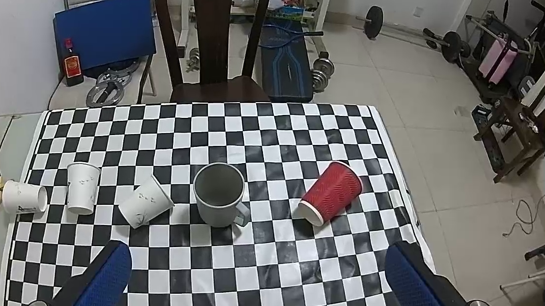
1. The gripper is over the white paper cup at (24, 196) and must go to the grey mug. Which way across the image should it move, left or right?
right
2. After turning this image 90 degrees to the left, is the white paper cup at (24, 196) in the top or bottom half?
bottom
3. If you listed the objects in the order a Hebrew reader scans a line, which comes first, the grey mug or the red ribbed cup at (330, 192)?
the red ribbed cup
